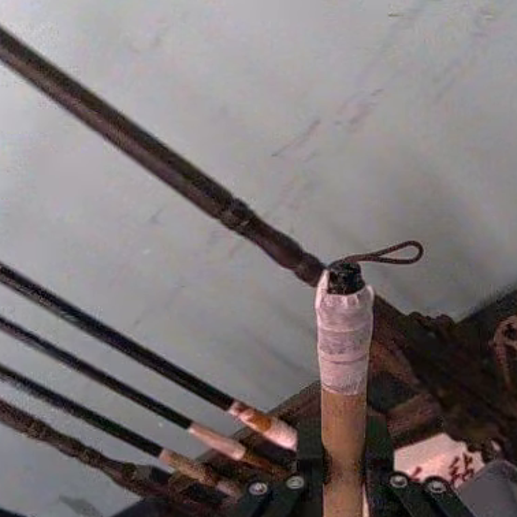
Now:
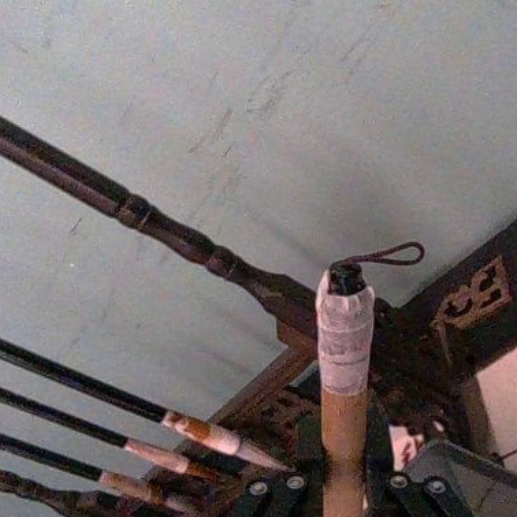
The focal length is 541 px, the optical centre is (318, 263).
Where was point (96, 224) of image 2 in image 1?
[175, 215]
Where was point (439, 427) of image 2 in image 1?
[496, 446]
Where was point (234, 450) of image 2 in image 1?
[292, 444]
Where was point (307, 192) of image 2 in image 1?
[381, 203]
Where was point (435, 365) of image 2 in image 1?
[495, 386]
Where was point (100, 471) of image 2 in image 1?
[160, 448]
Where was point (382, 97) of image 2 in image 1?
[468, 120]
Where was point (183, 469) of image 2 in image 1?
[239, 456]
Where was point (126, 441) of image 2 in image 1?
[190, 423]
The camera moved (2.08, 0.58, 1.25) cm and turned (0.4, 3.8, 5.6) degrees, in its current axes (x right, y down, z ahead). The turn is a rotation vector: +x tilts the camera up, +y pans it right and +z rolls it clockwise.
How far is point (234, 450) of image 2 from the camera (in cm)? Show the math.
Same point in image 1: (292, 444)
Lens distortion: small
Corrected for the turn = (292, 444) rotated by (-0.4, -3.8, -5.6) degrees = (274, 452)
Disparity in x = 274 - 234 = 40 px
Pixels from centre = 274 - 318 = -44 px
Depth = (focal length · move right - pixels from centre · move ahead) / disparity = (541 · 2.08 - (-44) · 1.25) / 40 = (1125.28 - (-55)) / 40 = 1180.28 / 40 = 29.5 cm
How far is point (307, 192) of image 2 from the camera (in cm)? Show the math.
Same point in image 1: (381, 203)
Lens distortion: small
Corrected for the turn = (381, 203) rotated by (-0.4, -3.8, -5.6) degrees = (339, 203)
Disparity in x = 339 - 307 = 32 px
Pixels from centre = 339 - 318 = 21 px
Depth = (focal length · move right - pixels from centre · move ahead) / disparity = (541 · 2.08 - 21 · 1.25) / 32 = (1125.28 - 26.25) / 32 = 1099.03 / 32 = 34.3 cm
